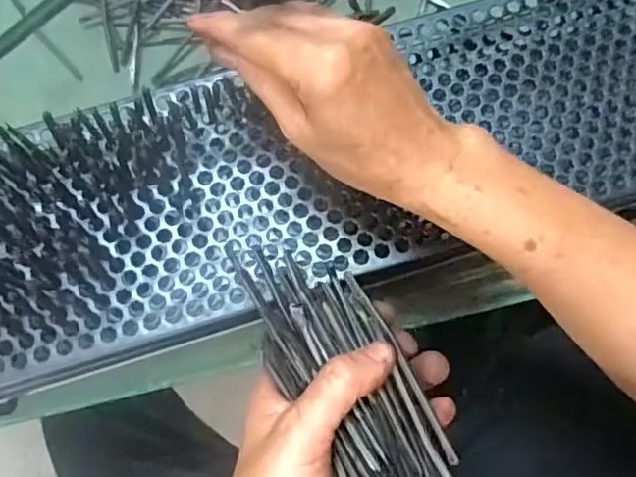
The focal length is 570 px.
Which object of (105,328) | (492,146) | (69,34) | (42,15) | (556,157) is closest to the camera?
(42,15)

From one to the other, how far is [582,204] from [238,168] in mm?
178

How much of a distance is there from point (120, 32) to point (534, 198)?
0.335 metres

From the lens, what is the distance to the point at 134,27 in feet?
1.388

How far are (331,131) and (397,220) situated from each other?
0.279 feet

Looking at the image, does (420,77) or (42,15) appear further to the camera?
(420,77)

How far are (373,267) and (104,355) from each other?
150 millimetres

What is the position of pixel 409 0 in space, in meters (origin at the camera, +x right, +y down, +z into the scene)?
(0.072, -0.191, 0.445)

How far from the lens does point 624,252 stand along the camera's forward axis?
0.267 metres

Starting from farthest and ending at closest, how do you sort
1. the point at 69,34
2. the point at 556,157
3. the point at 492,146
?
the point at 69,34 > the point at 556,157 > the point at 492,146

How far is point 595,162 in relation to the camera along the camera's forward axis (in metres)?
0.334

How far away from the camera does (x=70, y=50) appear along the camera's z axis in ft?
1.403

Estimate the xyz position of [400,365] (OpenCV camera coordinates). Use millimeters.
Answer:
(37, 58, 276)

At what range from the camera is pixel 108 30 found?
0.418m

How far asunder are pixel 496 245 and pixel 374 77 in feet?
0.312

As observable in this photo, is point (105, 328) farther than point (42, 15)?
Yes

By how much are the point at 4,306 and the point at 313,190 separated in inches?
7.00

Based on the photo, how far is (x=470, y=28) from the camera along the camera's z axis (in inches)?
13.63

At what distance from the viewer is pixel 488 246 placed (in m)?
0.270

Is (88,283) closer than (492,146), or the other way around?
(492,146)

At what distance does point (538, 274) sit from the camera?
27.5 cm

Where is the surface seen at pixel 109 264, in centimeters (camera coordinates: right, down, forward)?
(-11.4, 1.3, 30.7)

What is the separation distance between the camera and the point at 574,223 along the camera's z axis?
0.267 m
